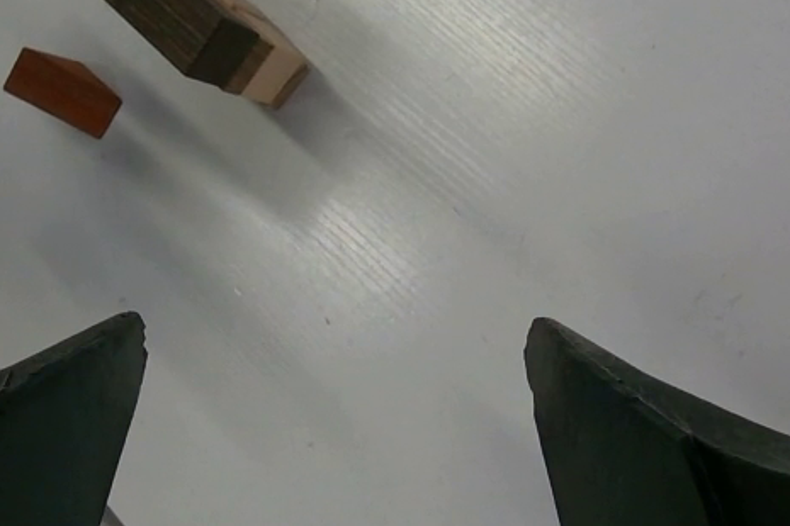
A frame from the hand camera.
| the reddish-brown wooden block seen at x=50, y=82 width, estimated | 1.3 inches |
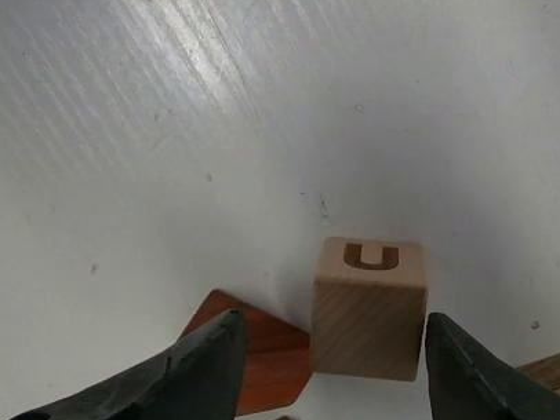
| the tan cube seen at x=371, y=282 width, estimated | 1.1 inches |
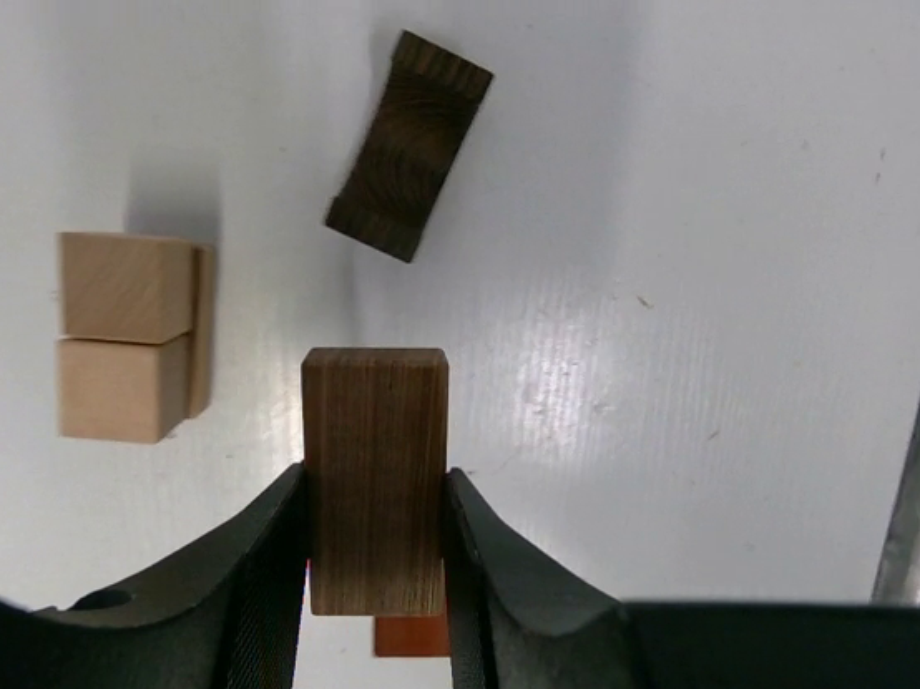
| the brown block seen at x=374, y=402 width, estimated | 1.1 inches |
